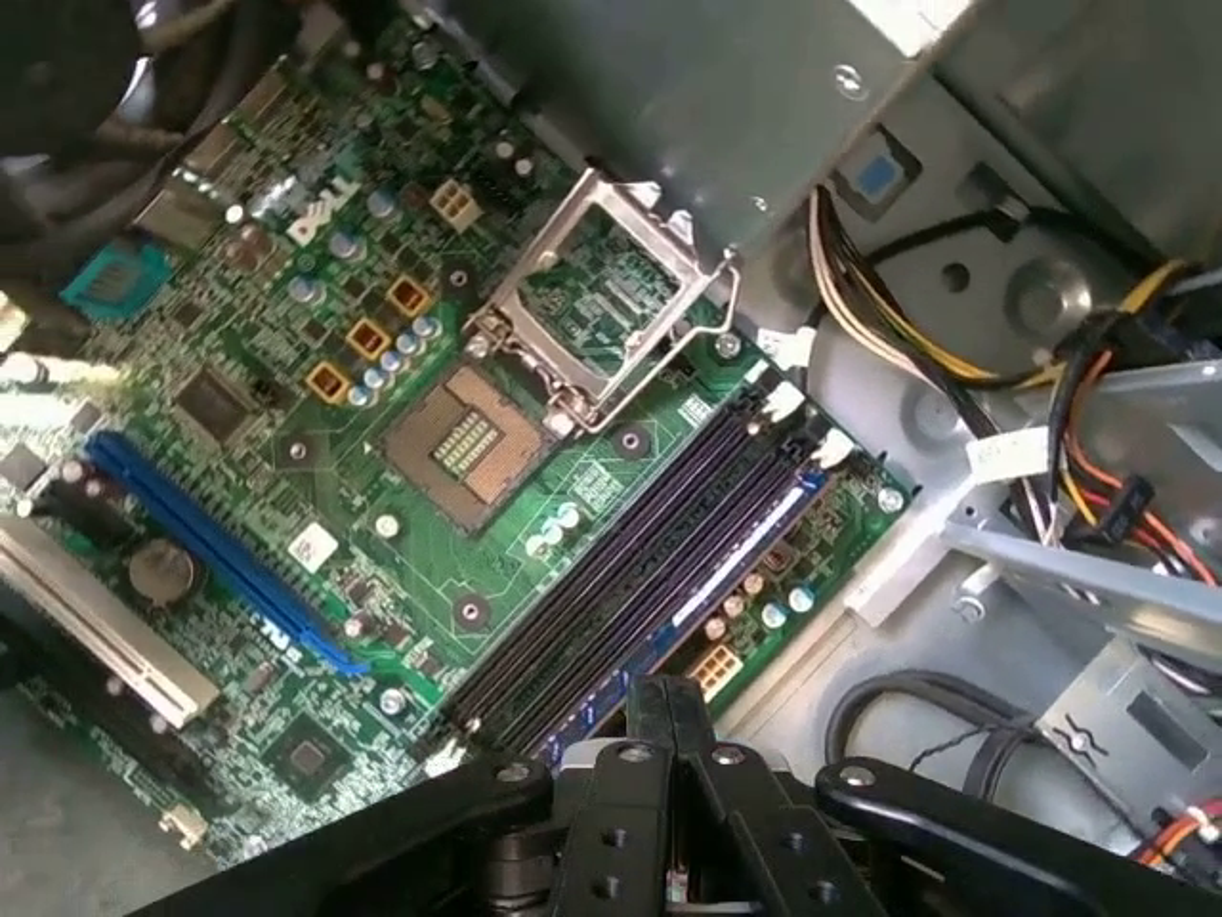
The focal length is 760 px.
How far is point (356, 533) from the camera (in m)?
0.241
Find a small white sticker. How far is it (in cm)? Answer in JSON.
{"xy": [1007, 457], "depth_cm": 21.7}
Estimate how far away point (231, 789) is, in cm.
24.3
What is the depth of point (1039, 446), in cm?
21.2
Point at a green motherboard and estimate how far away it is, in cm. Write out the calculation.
Location: (294, 381)
Opposite edges: (80, 735), (560, 161)
Apparent span = √((560 − 80)² + (735 − 161)²) = 748 px
Actual span ≈ 24.1 cm
Depth = focal length × actual span / apparent span = 760 × 24.1 / 748 = 24.5 cm
